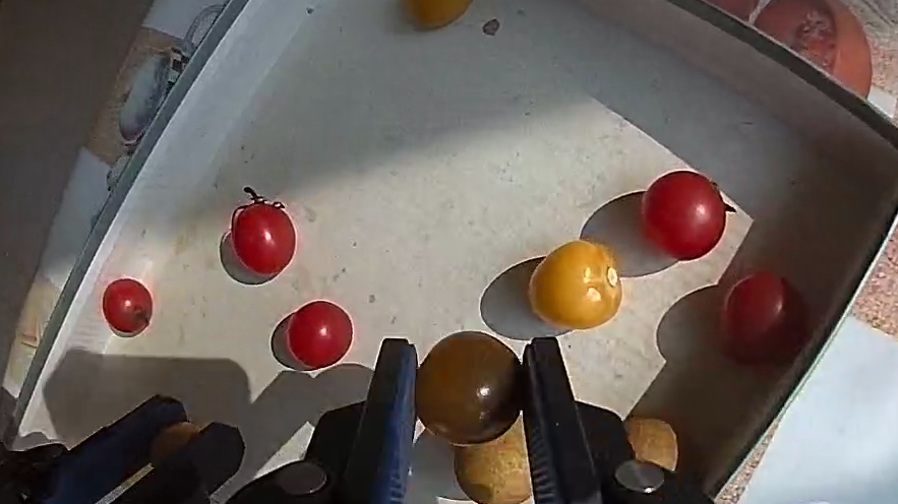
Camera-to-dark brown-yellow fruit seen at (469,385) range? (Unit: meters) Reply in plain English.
Somewhere near 0.111 metres.
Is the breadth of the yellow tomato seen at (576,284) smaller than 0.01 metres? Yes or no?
No
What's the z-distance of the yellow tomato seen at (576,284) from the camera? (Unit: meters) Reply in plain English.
It's 0.152 metres away.
